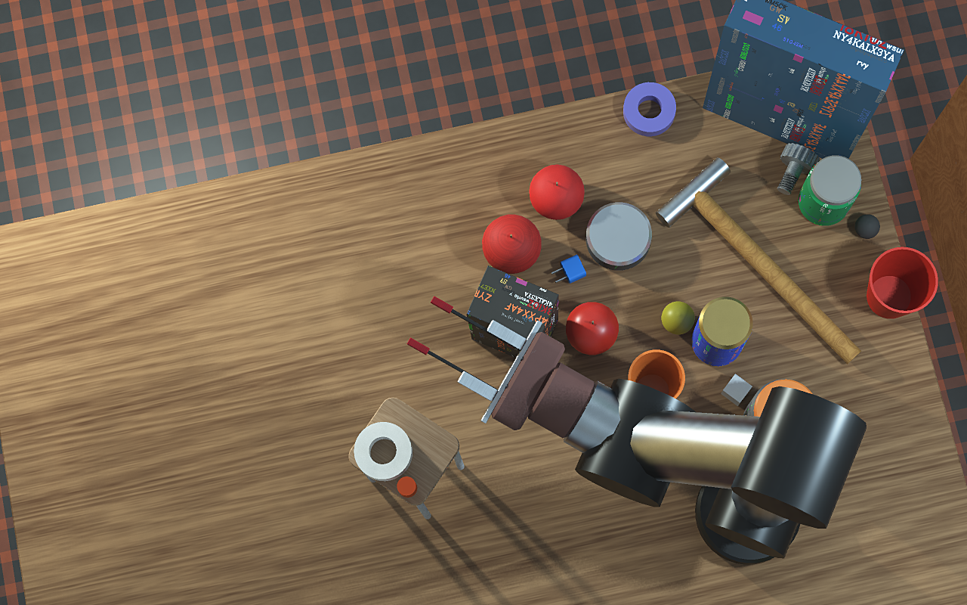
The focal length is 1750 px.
The distance from the camera to pixel (841, 184) is 7.2 feet.
From where the picture was taken, the cup at (659, 372) is about 7.4 feet away.
A string stretched from the cup at (659, 372) to pixel (373, 456) would measure 1.4 feet.
Between the ball at (678, 318) and pixel (891, 7), the one that comes first in depth is the ball at (678, 318).
The 3D distance between pixel (189, 425) and the ball at (678, 318) comes to 2.1 feet.
